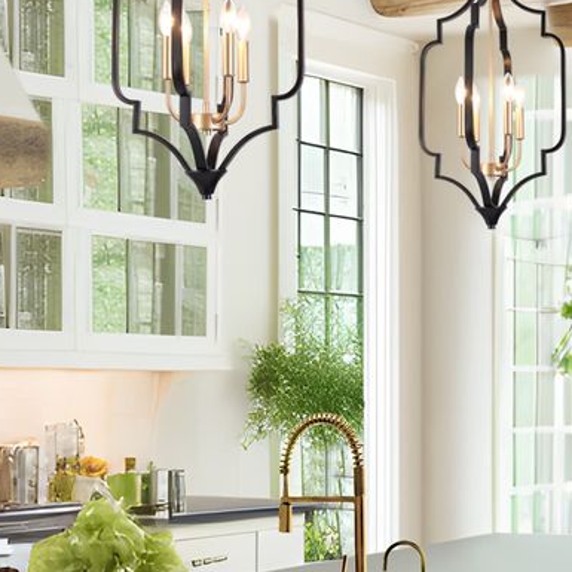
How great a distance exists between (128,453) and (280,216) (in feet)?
4.11

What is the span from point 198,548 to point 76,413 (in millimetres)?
677

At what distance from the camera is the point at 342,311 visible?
7.45 metres

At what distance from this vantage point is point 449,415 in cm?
786

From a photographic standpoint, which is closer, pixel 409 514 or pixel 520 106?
pixel 520 106

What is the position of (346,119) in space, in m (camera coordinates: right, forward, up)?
(0.27, 7.54, 0.72)

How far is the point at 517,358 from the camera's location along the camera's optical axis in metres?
8.06

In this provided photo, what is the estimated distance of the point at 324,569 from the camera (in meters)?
3.93

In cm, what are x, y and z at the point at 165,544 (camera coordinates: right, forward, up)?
(-18, 255, -38)

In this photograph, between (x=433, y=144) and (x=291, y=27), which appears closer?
(x=291, y=27)

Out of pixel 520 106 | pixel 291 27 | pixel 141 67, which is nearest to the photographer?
pixel 520 106

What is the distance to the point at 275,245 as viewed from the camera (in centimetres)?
661

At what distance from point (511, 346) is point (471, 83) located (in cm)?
436

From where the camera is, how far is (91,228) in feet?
17.3

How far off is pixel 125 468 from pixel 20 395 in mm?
404

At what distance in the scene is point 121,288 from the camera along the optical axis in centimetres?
543

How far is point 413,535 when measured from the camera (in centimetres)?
790

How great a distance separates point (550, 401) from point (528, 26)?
177 centimetres

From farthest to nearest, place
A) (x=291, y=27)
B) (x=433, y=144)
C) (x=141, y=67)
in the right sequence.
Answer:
(x=433, y=144) > (x=291, y=27) > (x=141, y=67)

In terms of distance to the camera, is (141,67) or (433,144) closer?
(141,67)

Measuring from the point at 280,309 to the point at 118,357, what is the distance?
51.6 inches

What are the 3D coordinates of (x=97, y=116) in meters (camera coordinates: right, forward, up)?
(-0.58, 5.31, 0.52)

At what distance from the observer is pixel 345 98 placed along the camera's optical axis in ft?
24.7
